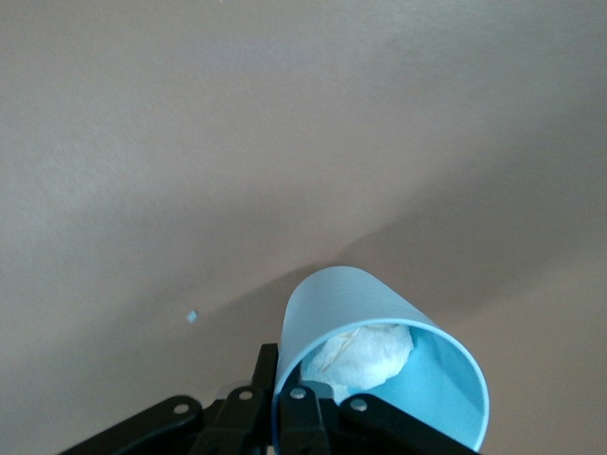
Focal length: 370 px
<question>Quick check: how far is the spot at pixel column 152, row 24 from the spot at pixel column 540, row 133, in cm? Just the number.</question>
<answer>21.5</answer>
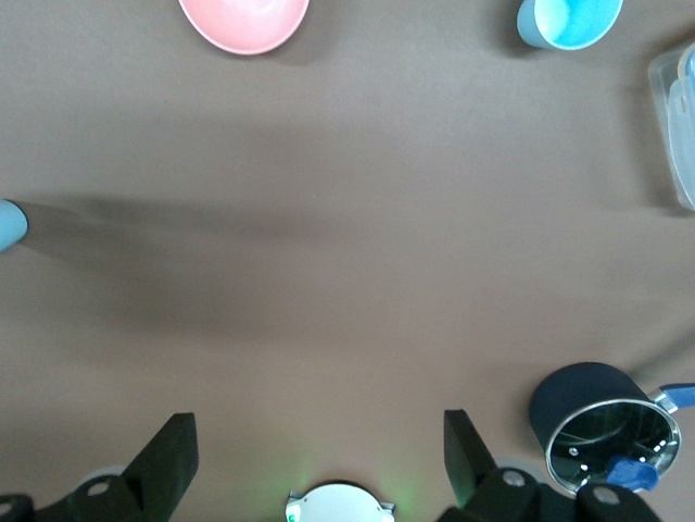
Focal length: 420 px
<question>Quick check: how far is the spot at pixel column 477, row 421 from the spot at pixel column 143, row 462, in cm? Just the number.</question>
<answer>62.5</answer>
